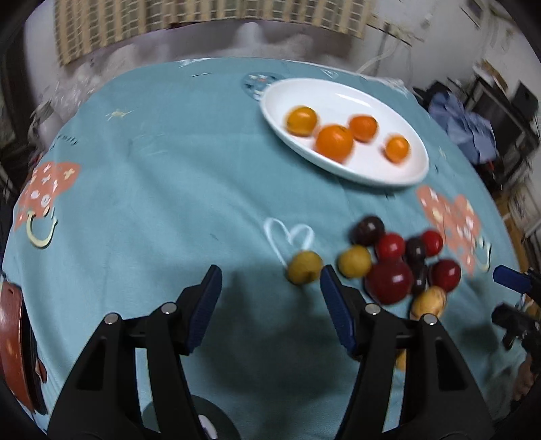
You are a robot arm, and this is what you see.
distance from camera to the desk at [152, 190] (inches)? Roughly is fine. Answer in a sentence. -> From the viewpoint of this photo, the desk at [152, 190] is 7 inches away.
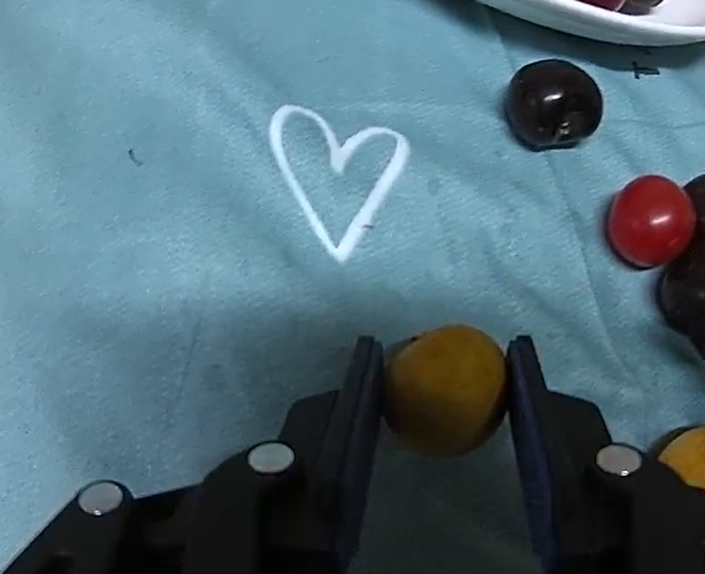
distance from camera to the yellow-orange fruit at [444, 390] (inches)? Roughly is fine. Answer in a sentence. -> From the viewpoint of this photo, the yellow-orange fruit at [444, 390] is 4 inches away.
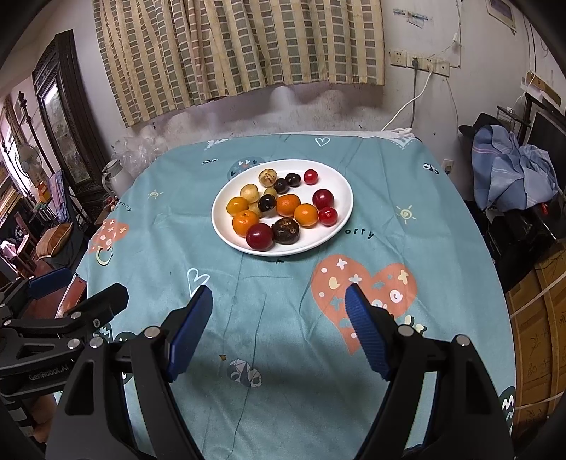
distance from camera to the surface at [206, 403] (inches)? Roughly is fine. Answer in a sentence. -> From the viewpoint of this photo, the surface at [206, 403] is 8 inches away.
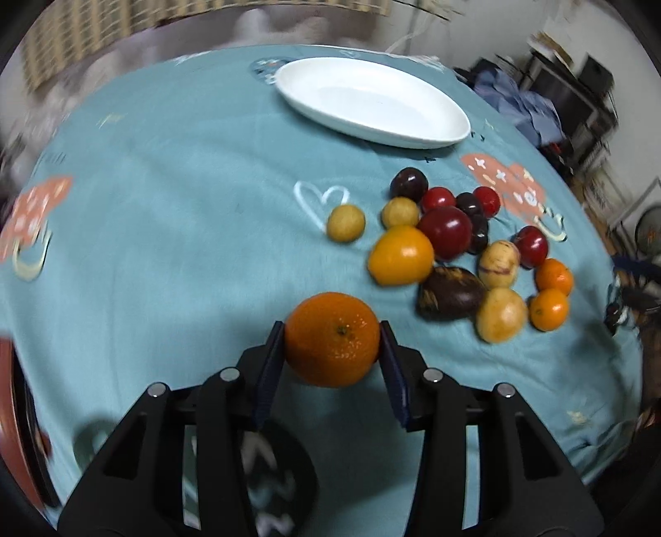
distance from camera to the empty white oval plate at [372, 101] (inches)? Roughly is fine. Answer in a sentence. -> From the viewpoint of this photo, the empty white oval plate at [372, 101] is 11 inches away.
